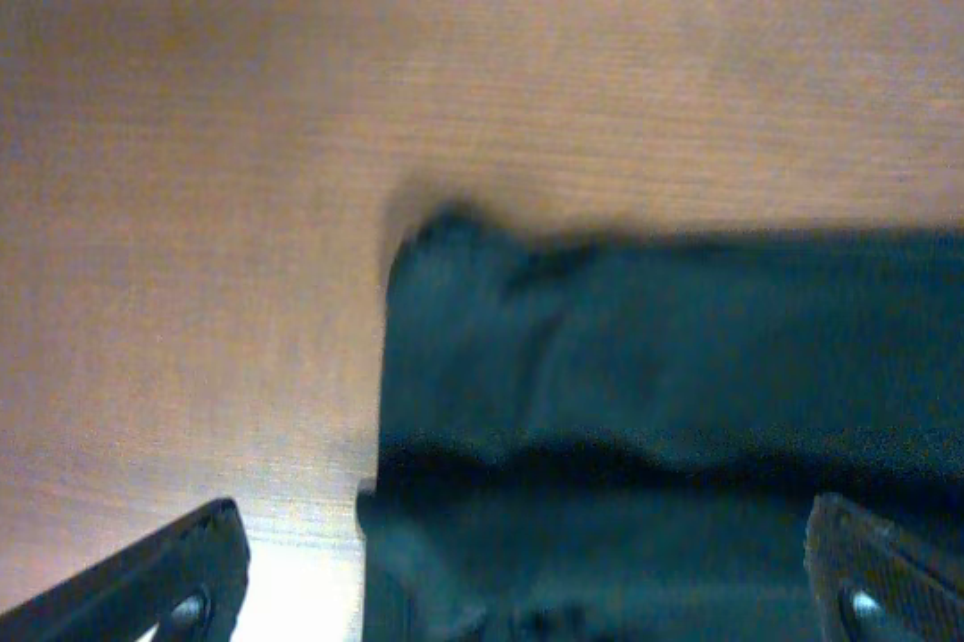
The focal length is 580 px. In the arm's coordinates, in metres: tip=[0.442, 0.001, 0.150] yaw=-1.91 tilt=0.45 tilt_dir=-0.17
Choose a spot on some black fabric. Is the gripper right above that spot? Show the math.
Black fabric: pixel (641, 389)
Where the gripper would land: (555, 396)
Error right in the picture ≈ 0.037 m
Error up in the picture ≈ 0.003 m
Picture right, in the arm's axes = (cos(yaw), sin(yaw)) = (cos(-1.91), sin(-1.91)) = (-0.333, -0.943)
Picture up, in the arm's axes = (-sin(yaw), cos(yaw)) = (0.943, -0.333)
Move = error right × picture right + error up × picture up = 0.037 × (-0.333, -0.943) + 0.003 × (0.943, -0.333) = (-0.009, -0.036) m
Goal = tip + move = (0.442, 0.001) + (-0.009, -0.036) = (0.433, -0.035) m
Distance to move = √((-0.009)² + (-0.036)²) = 0.037 m
Lined up (within 0.02 m)? 0.037 ≥ 0.02, so no
